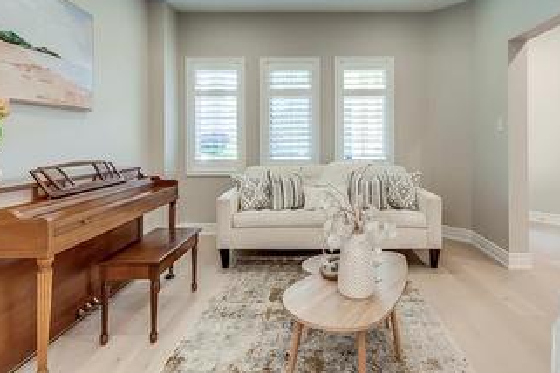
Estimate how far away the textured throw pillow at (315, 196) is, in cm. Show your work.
Edges: (315, 185), (315, 209)
Real span ~ 26.0 cm
Span in pixels = 209 - 185 = 24 px
Focal length ~ 370 px
Distance from the camera = focal length * real span / span in pixels = 370 * 26.0 / 24 = 400.8 cm
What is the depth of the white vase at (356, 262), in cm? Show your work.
Edges: (357, 233), (357, 299)
Real span ~ 34.0 cm
Span in pixels = 299 - 233 = 66 px
Distance from the camera = focal length * real span / span in pixels = 370 * 34.0 / 66 = 190.6 cm
